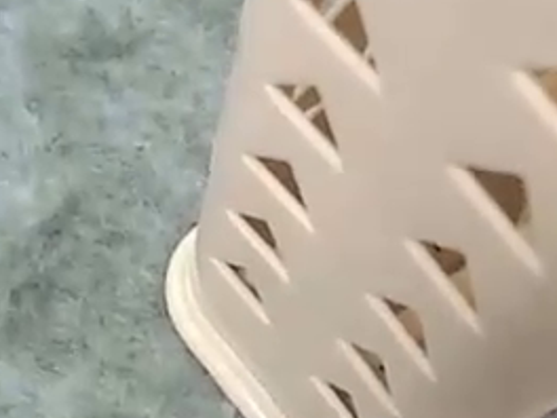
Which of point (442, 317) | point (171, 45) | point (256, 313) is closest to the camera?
point (442, 317)

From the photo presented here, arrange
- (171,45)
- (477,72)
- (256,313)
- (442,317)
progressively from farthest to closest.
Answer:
(171,45), (256,313), (442,317), (477,72)

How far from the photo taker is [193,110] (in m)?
0.194

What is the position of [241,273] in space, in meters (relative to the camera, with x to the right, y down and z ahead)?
(-0.006, 0.010, 0.149)

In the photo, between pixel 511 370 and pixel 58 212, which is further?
pixel 58 212

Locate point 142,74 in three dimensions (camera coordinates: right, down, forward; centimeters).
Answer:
(-2.7, -2.7, 19.5)

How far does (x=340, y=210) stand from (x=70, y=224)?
0.071 metres

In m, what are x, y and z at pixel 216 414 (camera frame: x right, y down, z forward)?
(-0.011, 0.035, 0.162)

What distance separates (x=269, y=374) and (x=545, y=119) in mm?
84

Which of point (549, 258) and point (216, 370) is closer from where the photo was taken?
point (549, 258)

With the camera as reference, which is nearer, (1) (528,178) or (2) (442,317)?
(1) (528,178)

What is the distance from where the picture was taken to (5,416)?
154 mm

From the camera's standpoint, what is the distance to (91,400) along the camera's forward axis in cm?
15.9

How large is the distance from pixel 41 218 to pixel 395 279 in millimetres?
80

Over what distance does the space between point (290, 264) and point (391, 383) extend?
0.073 ft

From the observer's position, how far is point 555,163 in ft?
0.290

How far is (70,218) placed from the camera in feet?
0.574

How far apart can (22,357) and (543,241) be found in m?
0.098

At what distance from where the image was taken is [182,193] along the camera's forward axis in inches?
7.22

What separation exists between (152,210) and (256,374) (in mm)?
39

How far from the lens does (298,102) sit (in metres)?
0.120

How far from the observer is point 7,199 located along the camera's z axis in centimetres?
17.4

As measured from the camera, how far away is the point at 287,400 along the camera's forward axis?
6.20 inches
